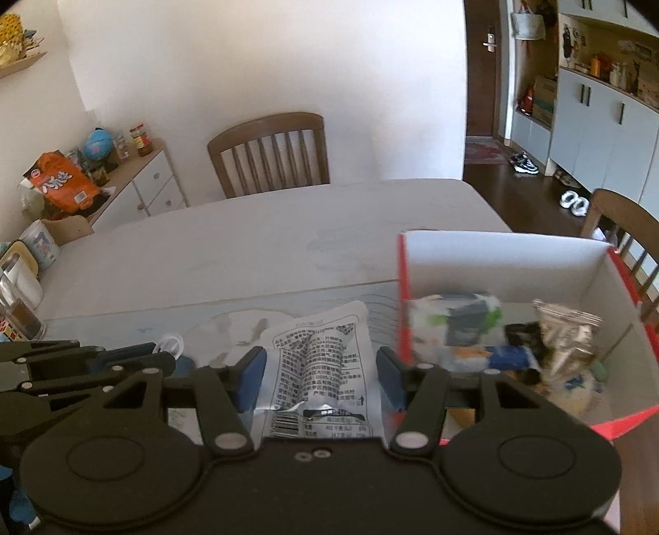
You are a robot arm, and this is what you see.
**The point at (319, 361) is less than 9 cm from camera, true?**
Nope.

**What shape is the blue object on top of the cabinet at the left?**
Round, like a ball

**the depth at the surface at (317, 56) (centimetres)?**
89.8 cm.

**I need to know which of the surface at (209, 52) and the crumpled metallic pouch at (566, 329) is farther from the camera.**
The surface at (209, 52).

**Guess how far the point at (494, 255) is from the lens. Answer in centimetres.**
29.9 cm.

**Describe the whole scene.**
A black gripper is holding a pale packet covered in printed text over a light-coloured table. An open box with several packaged items sits on the right, and wooden chairs stand around the table. Behind are a white wall, white cabinets and a dark door with shoes on the floor nearby.

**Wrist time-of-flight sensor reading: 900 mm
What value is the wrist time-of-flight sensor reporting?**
900 mm

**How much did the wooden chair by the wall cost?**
The photo can't tell me that.

